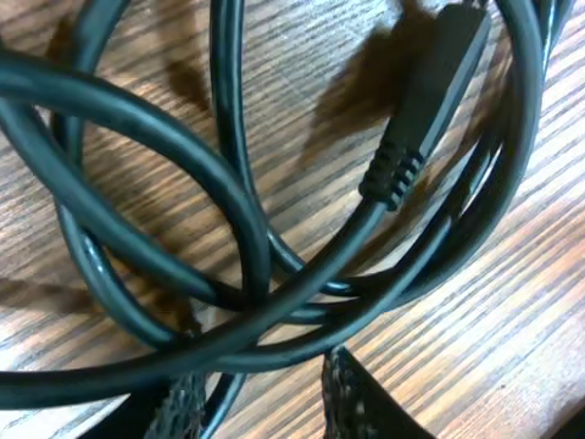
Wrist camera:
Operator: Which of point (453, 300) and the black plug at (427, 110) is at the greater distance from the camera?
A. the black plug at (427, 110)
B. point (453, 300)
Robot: B
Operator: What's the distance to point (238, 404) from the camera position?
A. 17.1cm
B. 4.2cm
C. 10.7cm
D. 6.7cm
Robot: C
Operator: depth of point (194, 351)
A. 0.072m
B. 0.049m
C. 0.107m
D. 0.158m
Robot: A
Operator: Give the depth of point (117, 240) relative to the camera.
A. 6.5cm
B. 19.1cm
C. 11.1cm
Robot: A
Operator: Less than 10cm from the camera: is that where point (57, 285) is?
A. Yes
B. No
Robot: A
